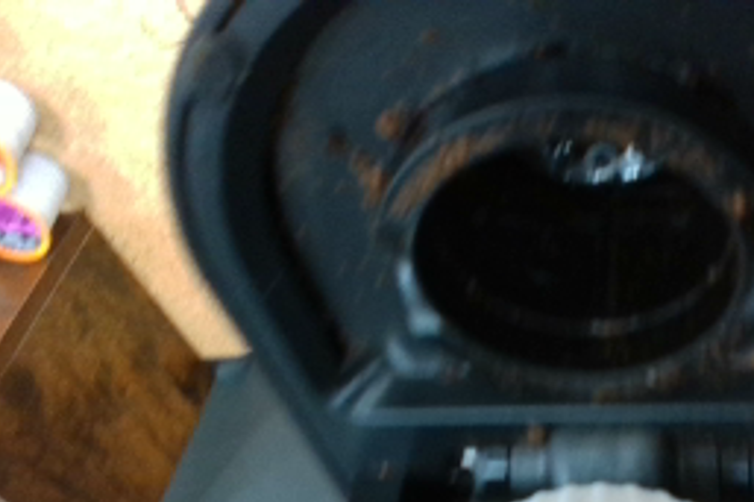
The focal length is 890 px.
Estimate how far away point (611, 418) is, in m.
0.155
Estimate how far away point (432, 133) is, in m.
0.118
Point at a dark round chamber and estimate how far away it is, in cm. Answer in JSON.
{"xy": [567, 274], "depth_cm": 15.8}
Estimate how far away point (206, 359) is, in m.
0.644
